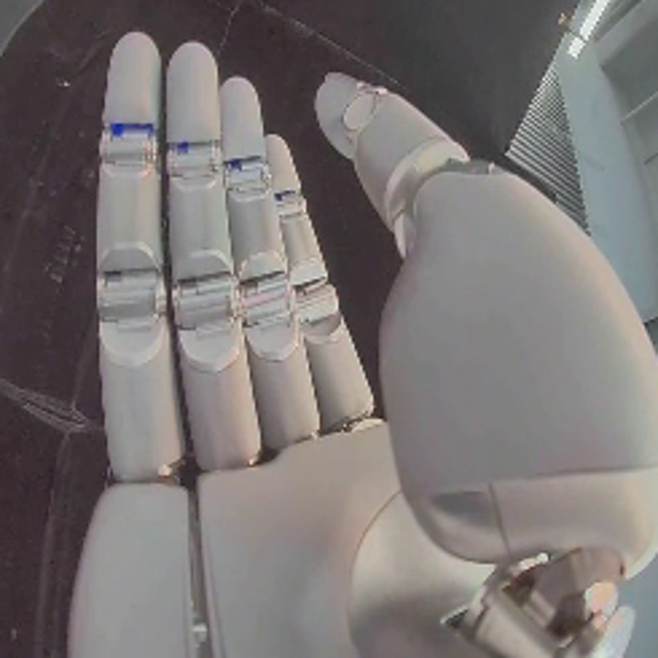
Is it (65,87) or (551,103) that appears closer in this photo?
(65,87)

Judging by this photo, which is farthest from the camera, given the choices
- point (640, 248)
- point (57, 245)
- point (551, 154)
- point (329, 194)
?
point (640, 248)

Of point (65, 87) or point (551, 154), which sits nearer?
point (65, 87)

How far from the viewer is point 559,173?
1410 millimetres

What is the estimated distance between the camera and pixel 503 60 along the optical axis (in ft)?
2.729

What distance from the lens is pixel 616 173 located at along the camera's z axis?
5.905ft

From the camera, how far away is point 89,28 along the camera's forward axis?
591 millimetres

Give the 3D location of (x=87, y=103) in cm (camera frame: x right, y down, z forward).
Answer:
(-50.9, -32.7, 59.3)

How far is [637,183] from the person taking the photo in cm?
199.1

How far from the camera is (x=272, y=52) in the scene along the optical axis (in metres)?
0.745

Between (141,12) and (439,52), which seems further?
(439,52)

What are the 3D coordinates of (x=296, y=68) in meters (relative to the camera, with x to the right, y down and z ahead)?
(-0.090, -0.489, 0.767)

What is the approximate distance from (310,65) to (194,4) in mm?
314

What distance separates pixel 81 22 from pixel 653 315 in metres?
2.623

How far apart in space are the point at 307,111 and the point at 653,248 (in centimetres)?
267.2

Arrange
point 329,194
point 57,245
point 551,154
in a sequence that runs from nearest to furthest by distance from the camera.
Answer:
point 57,245
point 329,194
point 551,154

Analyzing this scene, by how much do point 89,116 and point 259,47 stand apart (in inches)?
15.84

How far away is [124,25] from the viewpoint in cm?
62.2

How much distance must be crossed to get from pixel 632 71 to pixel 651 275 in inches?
59.78

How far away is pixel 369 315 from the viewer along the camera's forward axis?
799 millimetres

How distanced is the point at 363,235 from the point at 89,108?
25.01 inches

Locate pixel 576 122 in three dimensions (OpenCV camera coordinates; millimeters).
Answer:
(1449, -913, 1636)

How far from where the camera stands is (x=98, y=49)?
60.0 cm
